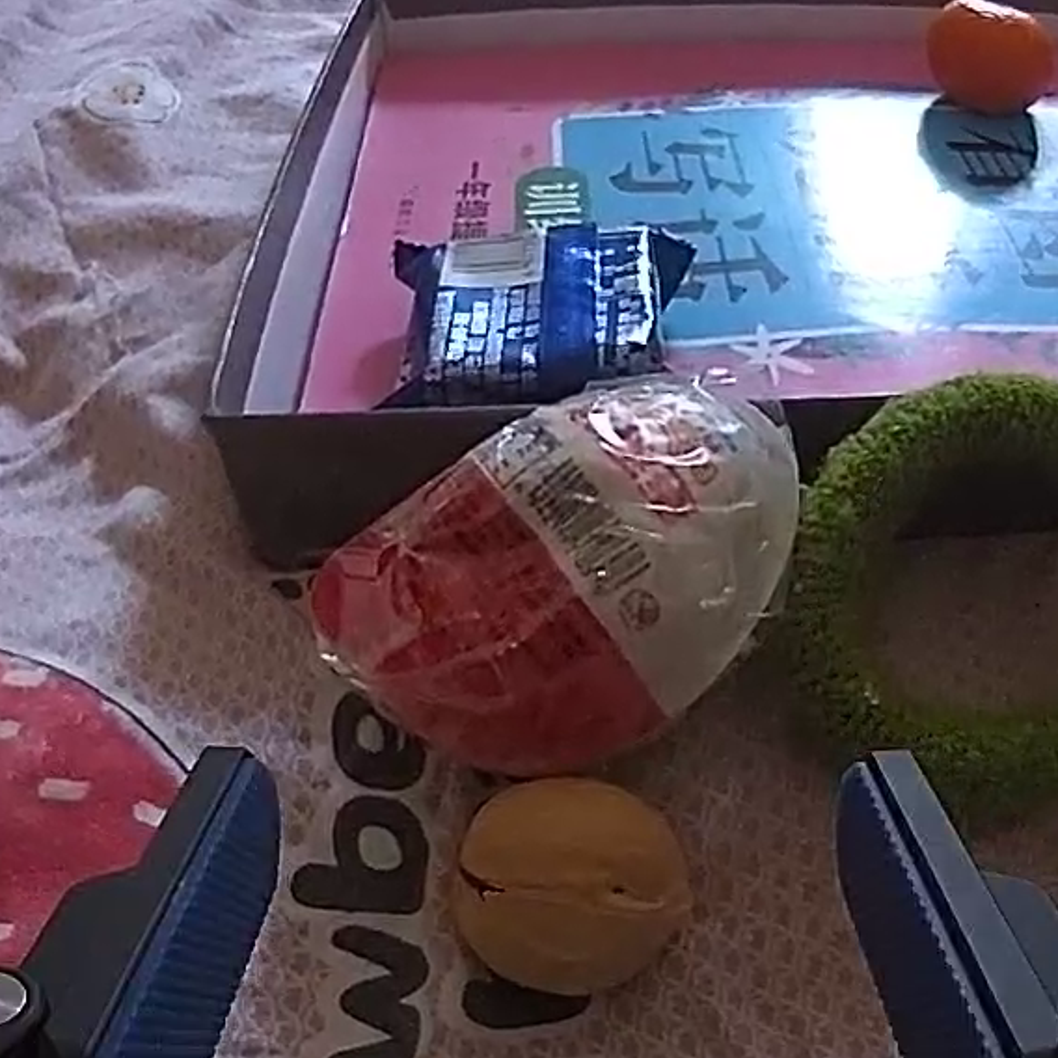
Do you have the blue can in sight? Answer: no
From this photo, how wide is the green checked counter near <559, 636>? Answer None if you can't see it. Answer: None
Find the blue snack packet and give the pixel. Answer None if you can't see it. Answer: <539, 302>
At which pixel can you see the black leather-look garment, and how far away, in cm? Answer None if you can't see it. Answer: None
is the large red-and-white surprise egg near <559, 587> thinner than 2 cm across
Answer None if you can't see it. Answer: no
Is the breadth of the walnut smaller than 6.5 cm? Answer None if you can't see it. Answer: yes
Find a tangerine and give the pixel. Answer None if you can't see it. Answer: <986, 47>
